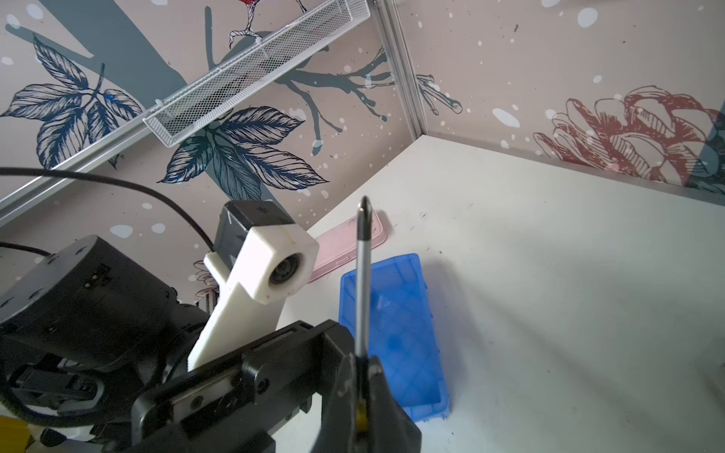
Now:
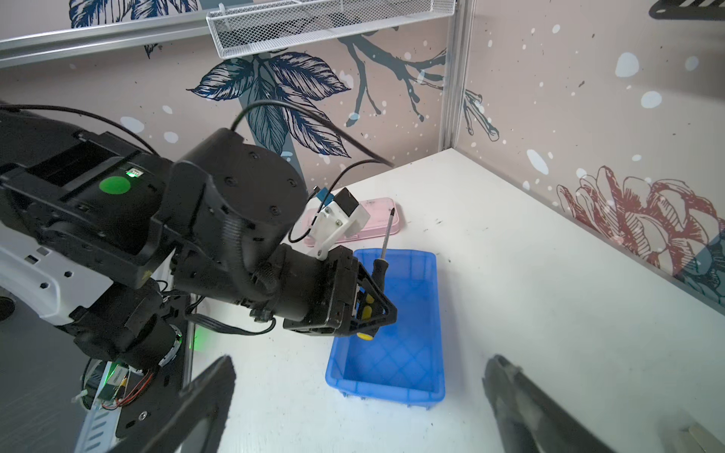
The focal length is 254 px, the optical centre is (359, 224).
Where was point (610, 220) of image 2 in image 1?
[597, 150]
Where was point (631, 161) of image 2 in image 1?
[594, 84]
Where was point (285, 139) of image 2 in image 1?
[261, 189]
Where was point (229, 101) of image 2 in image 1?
[197, 177]
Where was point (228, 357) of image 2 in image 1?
moved
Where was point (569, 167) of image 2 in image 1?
[537, 111]
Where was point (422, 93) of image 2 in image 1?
[375, 95]
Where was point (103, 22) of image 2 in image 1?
[68, 155]
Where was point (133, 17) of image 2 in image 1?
[91, 141]
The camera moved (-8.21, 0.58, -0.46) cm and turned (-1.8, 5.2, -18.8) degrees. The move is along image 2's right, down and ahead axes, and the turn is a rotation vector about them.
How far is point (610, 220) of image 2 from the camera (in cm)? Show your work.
Same point in image 1: (597, 150)
Lens distortion: small
With the camera's turn undone = (597, 150) rotated by (1.8, -5.2, 18.8) degrees = (569, 219)
Parallax in x = 569 - 610 = -41 px
Pixels from centre = 569 - 359 = 210 px
Depth = (focal length * move right - pixels from centre * move ahead) / parallax = (254 * (-8.21) - 210 * (-0.46)) / (-41) = (-2085.34 - (-96.6)) / (-41) = -1988.74 / (-41) = 48.5 cm
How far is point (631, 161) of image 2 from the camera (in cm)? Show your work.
Same point in image 1: (594, 84)
Lens distortion: small, but non-square pixels can throw off triangulation
Depth ≈ 42.6 cm
